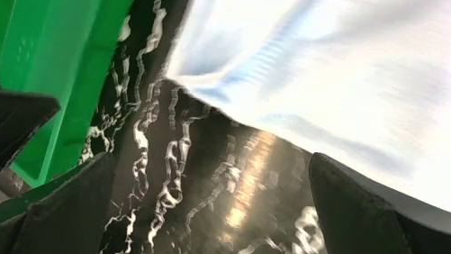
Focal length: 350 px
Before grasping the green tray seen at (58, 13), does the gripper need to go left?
Yes

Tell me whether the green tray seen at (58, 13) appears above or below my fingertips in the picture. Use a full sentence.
The green tray seen at (58, 13) appears above the fingertips in the picture.

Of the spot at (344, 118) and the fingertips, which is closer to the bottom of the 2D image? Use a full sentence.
The fingertips are nearer the bottom of the 2D image than the spot at (344, 118).

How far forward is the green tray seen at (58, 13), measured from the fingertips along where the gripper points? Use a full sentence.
The remaining forward travel before the fingers are even with the green tray seen at (58, 13) is 34.0cm.

